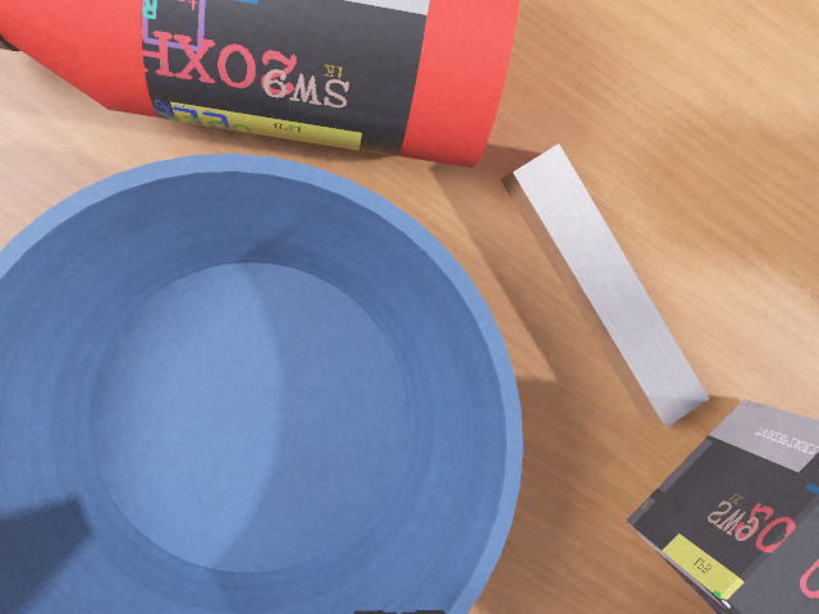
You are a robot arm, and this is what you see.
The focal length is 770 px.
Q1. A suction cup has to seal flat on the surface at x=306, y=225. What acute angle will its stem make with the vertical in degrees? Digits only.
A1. 64

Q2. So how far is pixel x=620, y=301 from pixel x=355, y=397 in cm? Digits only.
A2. 6.2

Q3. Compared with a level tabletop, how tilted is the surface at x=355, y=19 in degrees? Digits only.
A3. 14

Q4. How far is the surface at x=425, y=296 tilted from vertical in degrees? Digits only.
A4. 25

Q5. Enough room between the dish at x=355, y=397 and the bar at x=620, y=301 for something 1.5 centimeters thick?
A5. Yes

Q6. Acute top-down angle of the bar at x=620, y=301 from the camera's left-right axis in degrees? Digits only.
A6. 58

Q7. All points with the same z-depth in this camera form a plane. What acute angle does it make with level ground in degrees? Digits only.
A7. 6

